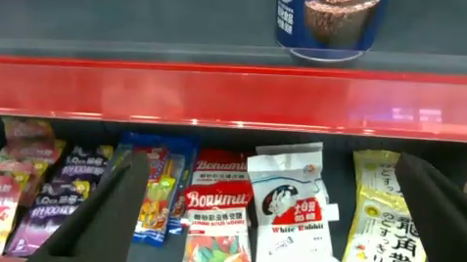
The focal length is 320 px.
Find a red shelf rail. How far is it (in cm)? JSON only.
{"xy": [395, 105], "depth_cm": 20.2}
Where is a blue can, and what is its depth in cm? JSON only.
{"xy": [327, 26], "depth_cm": 18.3}
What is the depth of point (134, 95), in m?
0.216
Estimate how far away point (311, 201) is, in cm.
56.7
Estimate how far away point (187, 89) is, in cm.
21.1
